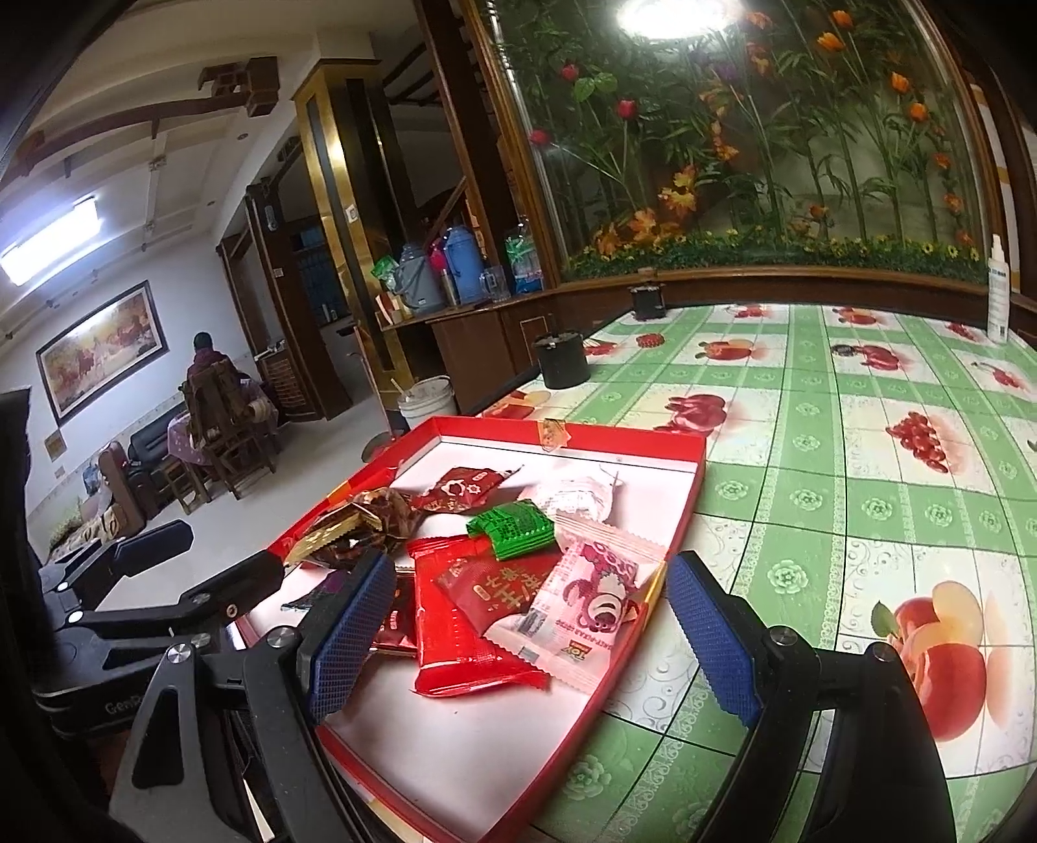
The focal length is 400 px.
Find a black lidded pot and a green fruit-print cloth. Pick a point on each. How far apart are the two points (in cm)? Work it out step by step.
Black lidded pot: pixel (560, 360), depth ≈ 45.5 cm
Green fruit-print cloth: pixel (842, 467), depth ≈ 21.6 cm
Difference across the image ≈ 21.6 cm
Depth difference = 45.5 − 21.6 = 23.9 cm
Distance = √(difference across the image² + depth difference²) = √(21.6² + 23.9²) = 32.2 cm
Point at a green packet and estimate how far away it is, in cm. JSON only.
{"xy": [514, 529], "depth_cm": 20.0}
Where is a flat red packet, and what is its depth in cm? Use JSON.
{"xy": [453, 641], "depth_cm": 16.6}
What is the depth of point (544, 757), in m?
0.122
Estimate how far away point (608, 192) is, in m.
1.248
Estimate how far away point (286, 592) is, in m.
0.245
